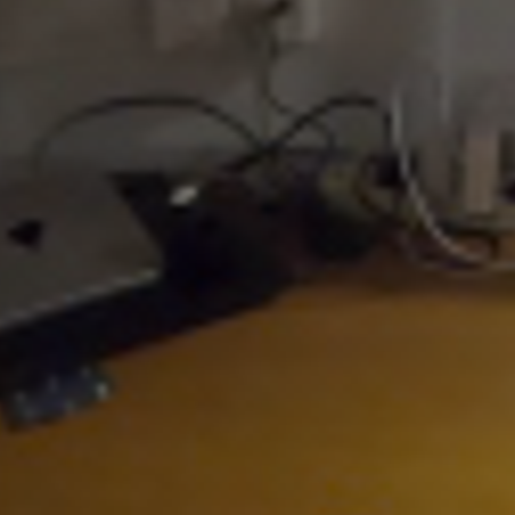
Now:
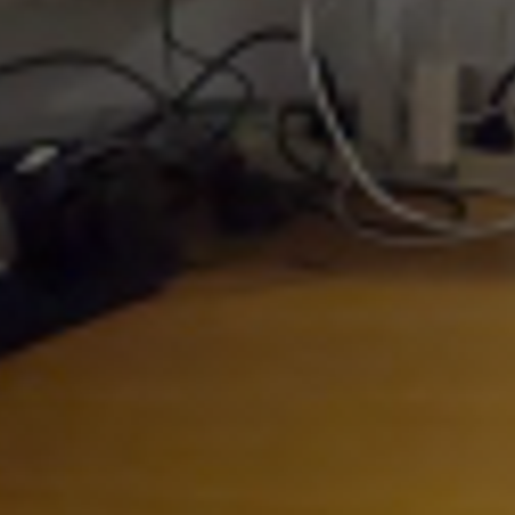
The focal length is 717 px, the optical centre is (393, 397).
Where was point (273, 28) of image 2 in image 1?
[352, 95]
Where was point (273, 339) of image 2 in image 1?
[362, 338]
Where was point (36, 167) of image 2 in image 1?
[185, 201]
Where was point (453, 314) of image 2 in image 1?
[491, 327]
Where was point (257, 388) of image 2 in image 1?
[354, 371]
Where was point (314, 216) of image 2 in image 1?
[385, 248]
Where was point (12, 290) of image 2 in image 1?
[159, 294]
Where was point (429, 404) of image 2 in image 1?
[474, 386]
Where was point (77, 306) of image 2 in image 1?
[213, 308]
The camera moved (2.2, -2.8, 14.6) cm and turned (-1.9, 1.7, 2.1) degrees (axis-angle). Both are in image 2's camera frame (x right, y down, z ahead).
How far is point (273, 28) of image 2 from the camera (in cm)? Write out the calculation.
Match in image 1: (352, 95)
Lens distortion: too large to triangulate
Depth ~ 56.0 cm
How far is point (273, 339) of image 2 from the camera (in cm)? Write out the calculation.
Match in image 1: (362, 338)
Lens distortion: small
Without the rotation = (362, 338) rotated by (1.9, -1.7, -2.1) degrees = (338, 315)
Parallax in x = 338 - 273 = 65 px
Pixels from centre = 338 - 393 = -55 px
Depth = (focal length * move right - pixels from centre * move ahead) / parallax = (717 * 2.2 - (-55) * 14.6) / 65 = (1577.4 - (-803)) / 65 = 2380.4 / 65 = 36.6 cm
